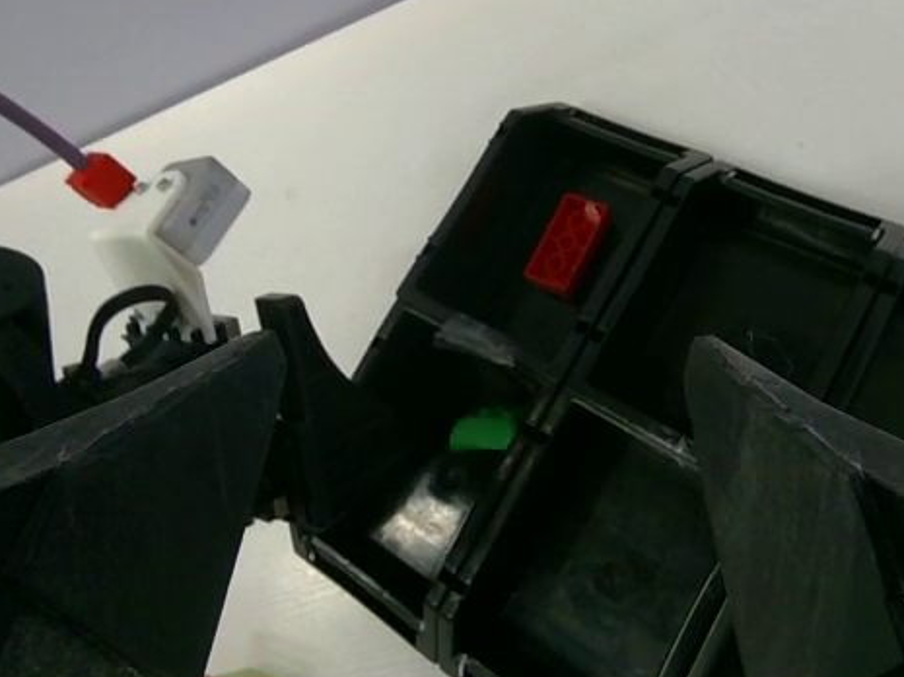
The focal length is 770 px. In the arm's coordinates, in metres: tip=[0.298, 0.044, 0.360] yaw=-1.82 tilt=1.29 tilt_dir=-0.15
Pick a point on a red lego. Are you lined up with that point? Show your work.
Red lego: pixel (566, 242)
Going straight down, the gripper lands at: (711, 502)
Error right in the picture ≈ -0.074 m
Error up in the picture ≈ 0.165 m
Picture right, in the arm's axes = (cos(yaw), sin(yaw)) = (cos(-1.82), sin(-1.82)) = (-0.247, -0.969)
Picture up, in the arm's axes = (-sin(yaw), cos(yaw)) = (0.969, -0.247)
Move = error right * picture right + error up * picture up = -0.074 * (-0.247, -0.969) + 0.165 * (0.969, -0.247) = (0.178, 0.031) m
Goal = tip + move = (0.298, 0.044) + (0.178, 0.031) = (0.476, 0.075) m
Length of the move = sqrt(0.178^2 + 0.031^2) = 0.181 m
Lined up (within 0.02 m)? 0.181 >= 0.02, so no
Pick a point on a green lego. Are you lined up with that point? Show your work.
Green lego: pixel (485, 430)
Going straight down, the gripper lands at: (711, 502)
Error right in the picture ≈ -0.127 m
Error up in the picture ≈ 0.043 m
Picture right, in the arm's axes = (cos(yaw), sin(yaw)) = (cos(-1.82), sin(-1.82)) = (-0.247, -0.969)
Picture up, in the arm's axes = (-sin(yaw), cos(yaw)) = (0.969, -0.247)
Move = error right * picture right + error up * picture up = -0.127 * (-0.247, -0.969) + 0.043 * (0.969, -0.247) = (0.073, 0.112) m
Goal = tip + move = (0.298, 0.044) + (0.073, 0.112) = (0.371, 0.156) m
Length of the move = sqrt(0.073^2 + 0.112^2) = 0.134 m
Lined up (within 0.02 m)? 0.134 >= 0.02, so no
